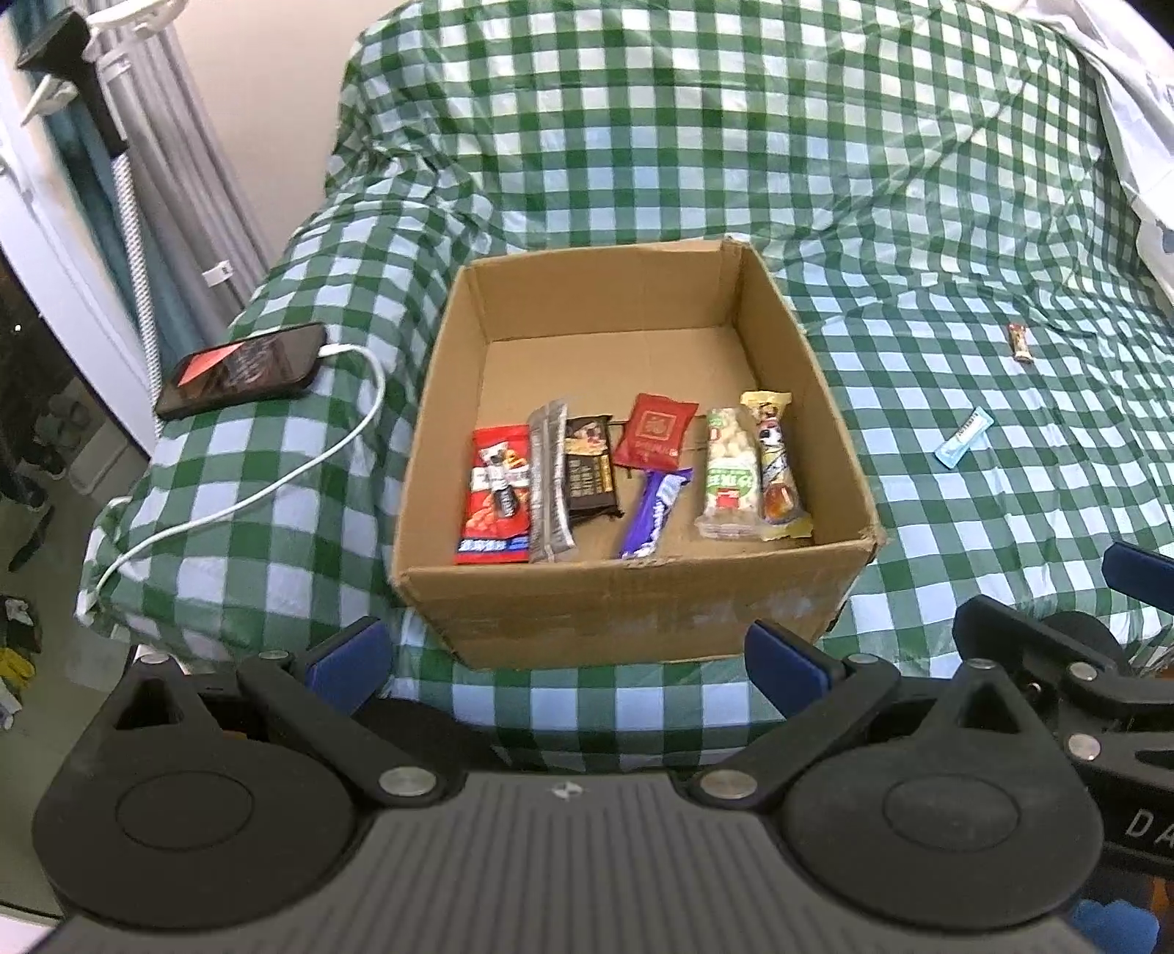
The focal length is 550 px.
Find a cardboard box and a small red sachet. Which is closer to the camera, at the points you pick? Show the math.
Cardboard box: pixel (593, 329), depth: about 54.9 cm
Small red sachet: pixel (654, 432), depth: about 44.8 cm
Compare the depths: 44.8 < 54.9
Closer to the camera: small red sachet
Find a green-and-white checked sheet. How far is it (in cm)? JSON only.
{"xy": [910, 160], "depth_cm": 54.1}
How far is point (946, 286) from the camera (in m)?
0.574
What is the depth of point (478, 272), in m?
0.493
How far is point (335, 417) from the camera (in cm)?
38.3
